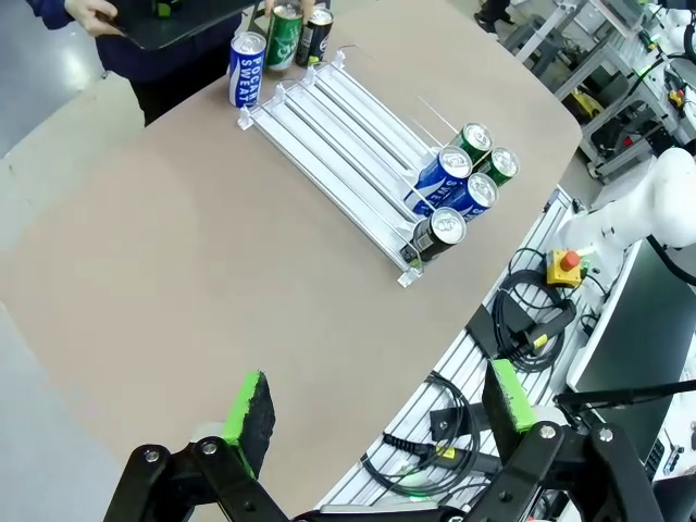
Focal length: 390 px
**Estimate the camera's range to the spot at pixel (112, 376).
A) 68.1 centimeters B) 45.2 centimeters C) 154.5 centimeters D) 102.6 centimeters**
B

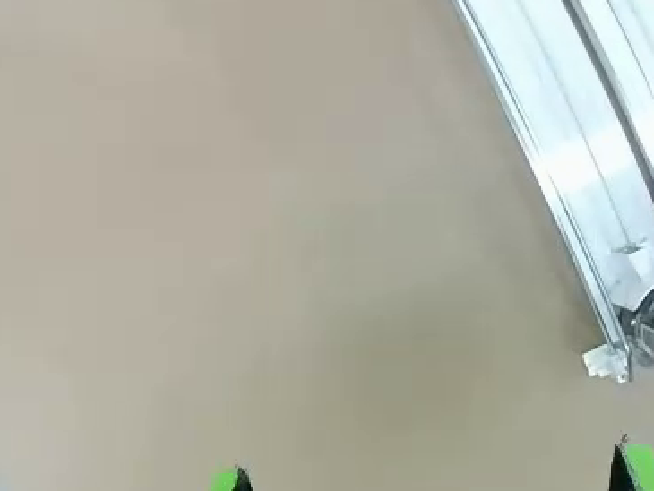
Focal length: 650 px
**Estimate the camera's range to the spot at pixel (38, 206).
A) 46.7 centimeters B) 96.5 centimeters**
A

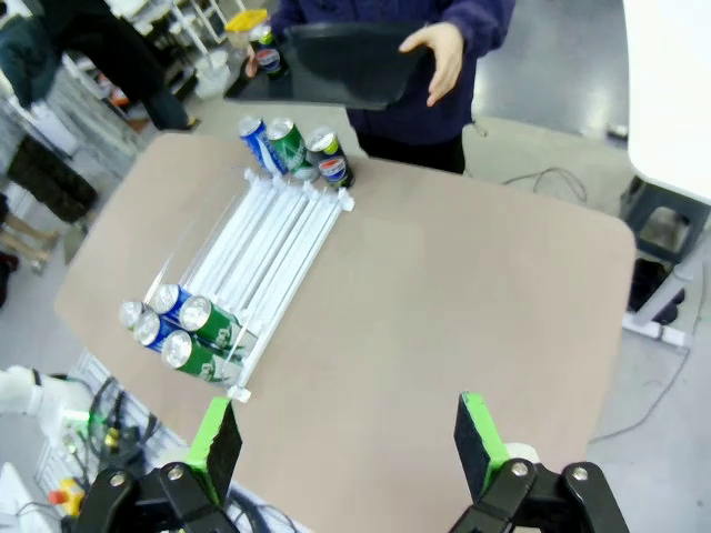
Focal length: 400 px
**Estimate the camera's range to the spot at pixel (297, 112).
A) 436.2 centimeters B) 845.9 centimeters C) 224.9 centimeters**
C

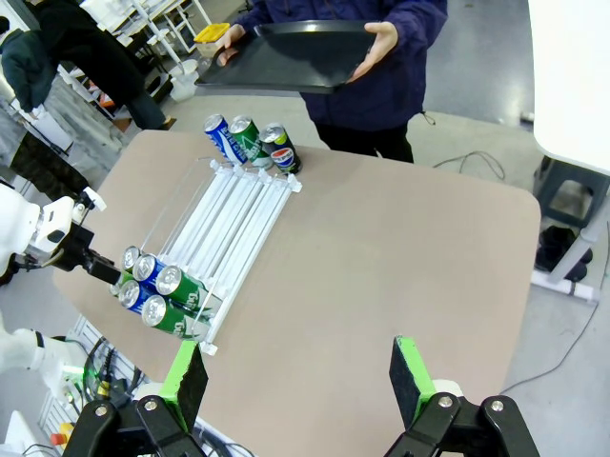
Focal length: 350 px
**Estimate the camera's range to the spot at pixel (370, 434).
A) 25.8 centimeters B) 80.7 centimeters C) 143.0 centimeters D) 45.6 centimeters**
D

